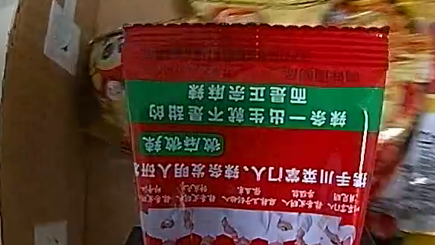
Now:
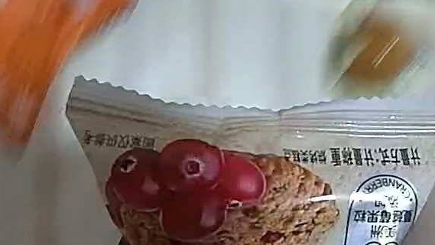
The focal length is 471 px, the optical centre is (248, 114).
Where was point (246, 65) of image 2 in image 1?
out of view
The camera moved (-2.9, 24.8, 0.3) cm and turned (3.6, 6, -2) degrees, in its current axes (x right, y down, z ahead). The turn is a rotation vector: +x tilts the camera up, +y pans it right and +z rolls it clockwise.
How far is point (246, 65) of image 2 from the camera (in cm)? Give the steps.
In image 1: out of view, so can't triangulate
Estimated depth ≈ 23.8 cm
